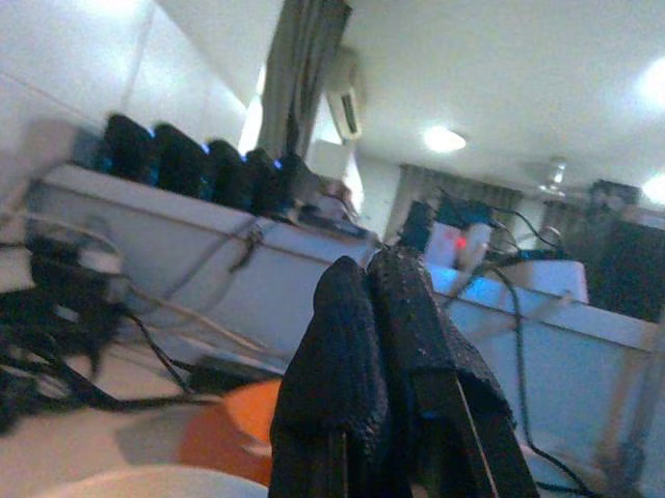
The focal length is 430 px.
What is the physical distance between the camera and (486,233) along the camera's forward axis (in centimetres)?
55.5

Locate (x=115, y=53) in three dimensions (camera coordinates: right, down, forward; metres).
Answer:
(-0.402, -0.363, 0.747)

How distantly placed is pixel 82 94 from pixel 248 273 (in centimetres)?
44.3

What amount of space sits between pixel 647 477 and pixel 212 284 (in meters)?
0.621

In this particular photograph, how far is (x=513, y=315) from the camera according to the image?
545mm

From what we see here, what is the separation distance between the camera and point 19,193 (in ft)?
2.087

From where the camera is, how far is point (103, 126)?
763mm

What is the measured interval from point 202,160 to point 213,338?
0.294 metres

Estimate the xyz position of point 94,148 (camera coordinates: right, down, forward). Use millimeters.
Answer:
(-443, -190, 750)

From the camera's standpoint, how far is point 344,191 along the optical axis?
765mm

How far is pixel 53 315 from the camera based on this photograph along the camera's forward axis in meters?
0.506

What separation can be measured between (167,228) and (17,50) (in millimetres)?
322

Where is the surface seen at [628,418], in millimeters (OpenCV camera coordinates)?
(366, 209, 523)

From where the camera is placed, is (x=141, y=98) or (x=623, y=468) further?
(x=141, y=98)

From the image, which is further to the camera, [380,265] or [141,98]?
[141,98]

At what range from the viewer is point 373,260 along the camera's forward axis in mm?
92

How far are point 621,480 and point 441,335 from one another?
0.563 meters

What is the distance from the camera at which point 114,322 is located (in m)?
0.562

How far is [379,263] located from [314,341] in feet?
0.093

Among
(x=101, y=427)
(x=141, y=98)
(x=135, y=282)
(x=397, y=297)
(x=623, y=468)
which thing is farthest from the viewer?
(x=141, y=98)

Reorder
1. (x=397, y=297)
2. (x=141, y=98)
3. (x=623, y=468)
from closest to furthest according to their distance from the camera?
1. (x=397, y=297)
2. (x=623, y=468)
3. (x=141, y=98)

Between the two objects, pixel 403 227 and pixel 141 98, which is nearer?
pixel 403 227

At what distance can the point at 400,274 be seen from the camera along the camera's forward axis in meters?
0.080
